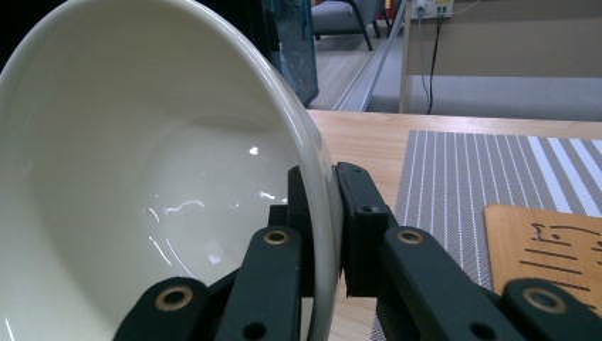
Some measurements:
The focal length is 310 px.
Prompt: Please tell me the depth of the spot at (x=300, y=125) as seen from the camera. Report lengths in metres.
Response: Approx. 0.077 metres

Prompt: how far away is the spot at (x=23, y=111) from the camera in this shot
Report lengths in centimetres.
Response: Approx. 12.5 centimetres

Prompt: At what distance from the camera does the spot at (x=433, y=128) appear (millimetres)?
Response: Approx. 461 millimetres

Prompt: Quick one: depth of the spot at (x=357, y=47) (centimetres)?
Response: Approx. 338.4 centimetres

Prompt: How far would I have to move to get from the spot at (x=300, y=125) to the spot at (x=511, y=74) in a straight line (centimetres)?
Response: Approx. 165.4 centimetres

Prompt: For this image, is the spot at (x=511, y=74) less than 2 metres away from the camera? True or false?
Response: True

